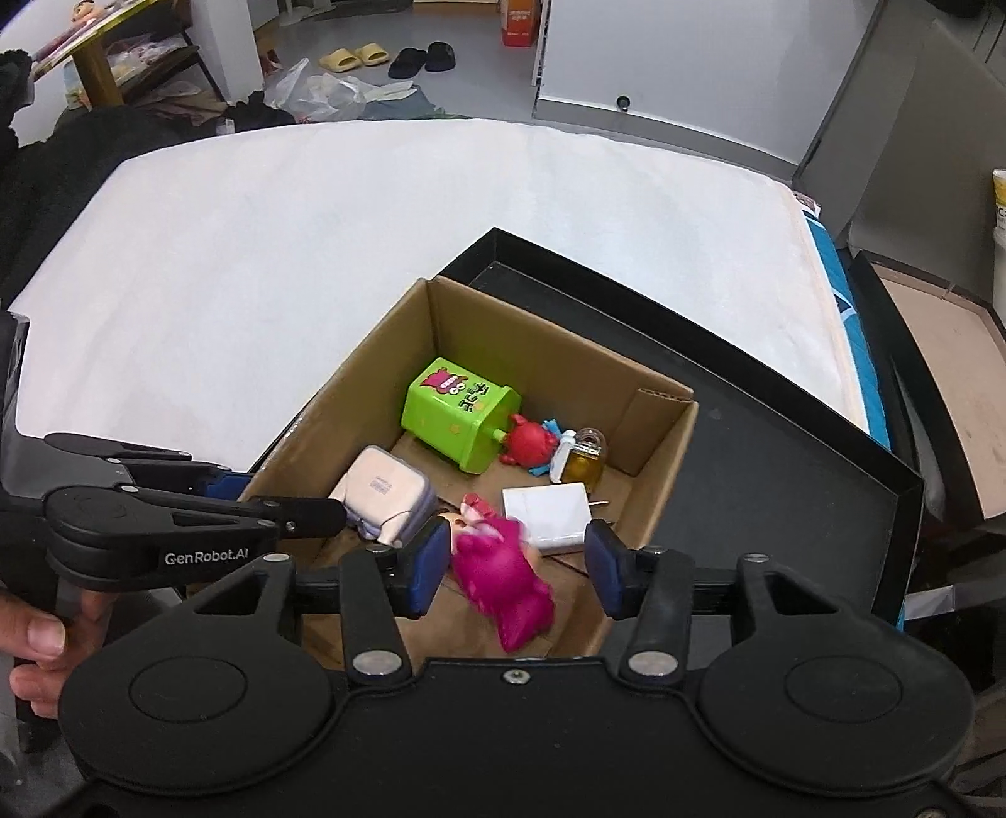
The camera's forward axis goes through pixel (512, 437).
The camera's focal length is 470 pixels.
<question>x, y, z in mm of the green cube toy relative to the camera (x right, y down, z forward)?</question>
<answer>(-30, -1, 245)</answer>
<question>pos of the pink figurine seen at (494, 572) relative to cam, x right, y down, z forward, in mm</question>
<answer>(-10, 73, 210)</answer>
